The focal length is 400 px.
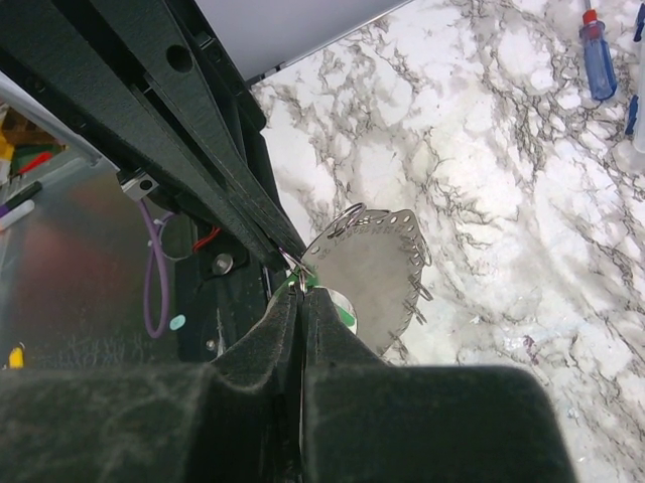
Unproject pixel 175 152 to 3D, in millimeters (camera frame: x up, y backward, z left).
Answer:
(32, -138, 53)

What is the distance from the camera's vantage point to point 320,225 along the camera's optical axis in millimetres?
476

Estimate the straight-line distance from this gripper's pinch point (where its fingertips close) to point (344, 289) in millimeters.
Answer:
23

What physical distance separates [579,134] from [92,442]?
1.577 feet

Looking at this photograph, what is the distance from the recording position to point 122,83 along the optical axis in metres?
0.131

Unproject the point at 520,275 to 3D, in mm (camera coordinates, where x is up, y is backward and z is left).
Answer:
(-29, -364, -181)

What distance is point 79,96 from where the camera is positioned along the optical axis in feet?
0.422

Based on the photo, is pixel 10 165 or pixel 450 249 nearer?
pixel 450 249

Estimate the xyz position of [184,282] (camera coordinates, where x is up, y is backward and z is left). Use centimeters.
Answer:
(-5.0, -51.6, 18.4)

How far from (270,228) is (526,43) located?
1.593 ft

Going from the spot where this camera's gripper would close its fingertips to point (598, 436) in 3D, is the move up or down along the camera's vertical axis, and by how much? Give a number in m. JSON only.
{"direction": "down", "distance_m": 0.125}

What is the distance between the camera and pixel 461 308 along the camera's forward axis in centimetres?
37.2

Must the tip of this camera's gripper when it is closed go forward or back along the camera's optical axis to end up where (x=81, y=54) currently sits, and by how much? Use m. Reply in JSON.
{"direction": "back", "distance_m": 0.024}

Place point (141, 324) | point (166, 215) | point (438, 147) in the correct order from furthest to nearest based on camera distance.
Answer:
1. point (166, 215)
2. point (141, 324)
3. point (438, 147)

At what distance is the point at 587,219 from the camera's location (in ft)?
1.189

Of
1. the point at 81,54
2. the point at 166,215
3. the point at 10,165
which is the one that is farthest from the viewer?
the point at 10,165

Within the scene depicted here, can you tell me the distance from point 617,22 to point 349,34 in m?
0.347

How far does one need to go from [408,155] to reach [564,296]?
0.227m

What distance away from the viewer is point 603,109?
402mm

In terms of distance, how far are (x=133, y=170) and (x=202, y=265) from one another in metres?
0.340

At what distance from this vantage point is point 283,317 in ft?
0.349

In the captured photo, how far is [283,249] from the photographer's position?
0.486 feet

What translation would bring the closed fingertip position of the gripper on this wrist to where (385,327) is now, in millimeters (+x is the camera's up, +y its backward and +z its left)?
(-20, -39, -34)

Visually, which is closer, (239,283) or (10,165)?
(239,283)

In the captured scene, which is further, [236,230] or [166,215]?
[166,215]

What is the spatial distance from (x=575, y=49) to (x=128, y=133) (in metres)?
0.505

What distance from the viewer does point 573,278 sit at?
34.5 cm
